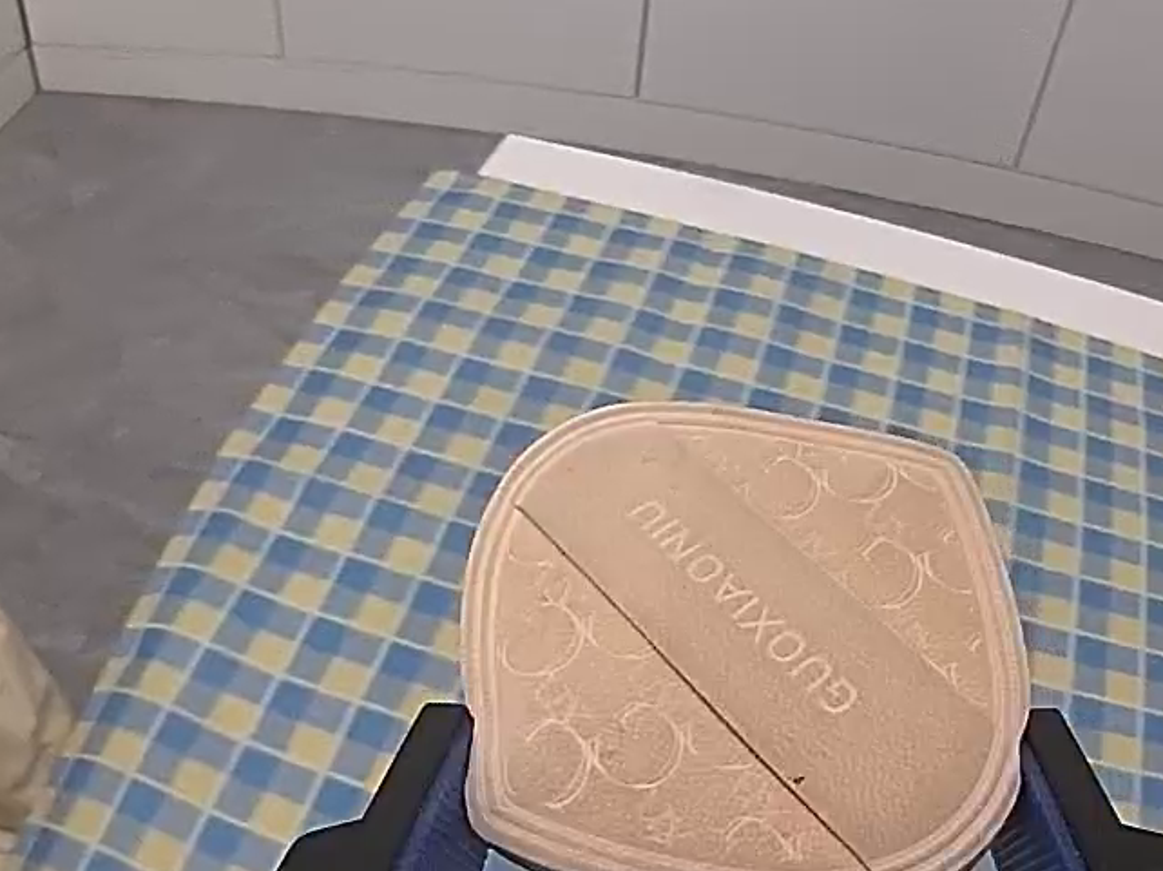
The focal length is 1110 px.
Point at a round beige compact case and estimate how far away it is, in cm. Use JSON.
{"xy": [745, 685], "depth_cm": 11.4}
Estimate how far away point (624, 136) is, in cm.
134.4
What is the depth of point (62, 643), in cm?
82.0
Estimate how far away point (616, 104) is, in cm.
130.7
